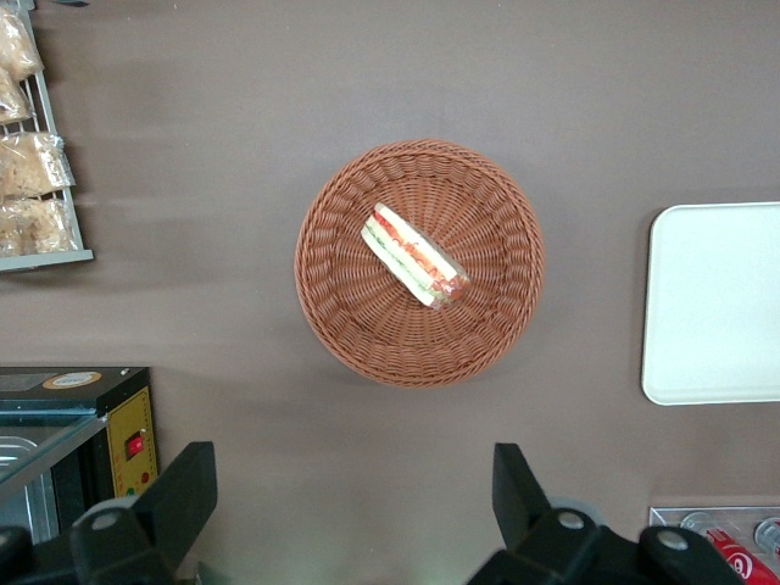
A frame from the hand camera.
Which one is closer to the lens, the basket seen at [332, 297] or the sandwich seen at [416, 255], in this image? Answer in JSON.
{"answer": "sandwich"}
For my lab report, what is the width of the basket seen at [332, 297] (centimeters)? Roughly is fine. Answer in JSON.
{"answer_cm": 29}
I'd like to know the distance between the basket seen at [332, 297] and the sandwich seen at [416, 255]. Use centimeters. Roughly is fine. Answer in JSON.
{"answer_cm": 14}
